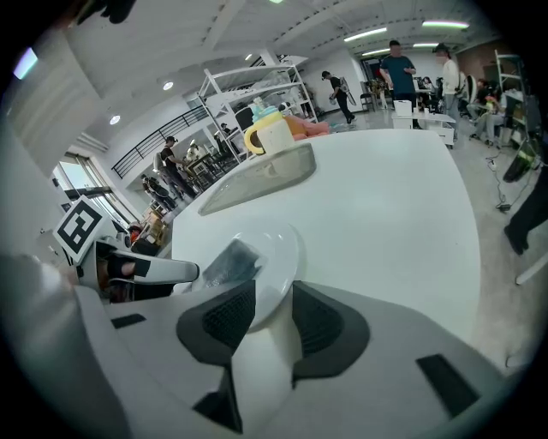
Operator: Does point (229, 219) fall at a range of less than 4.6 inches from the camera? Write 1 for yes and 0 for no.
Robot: 0
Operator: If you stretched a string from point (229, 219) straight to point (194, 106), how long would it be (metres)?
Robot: 6.121 metres
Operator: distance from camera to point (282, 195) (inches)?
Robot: 9.0 inches
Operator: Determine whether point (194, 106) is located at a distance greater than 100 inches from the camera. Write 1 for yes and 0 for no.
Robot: 1
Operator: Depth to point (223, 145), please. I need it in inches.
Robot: 144.1 inches
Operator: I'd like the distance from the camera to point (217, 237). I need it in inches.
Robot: 9.0 inches
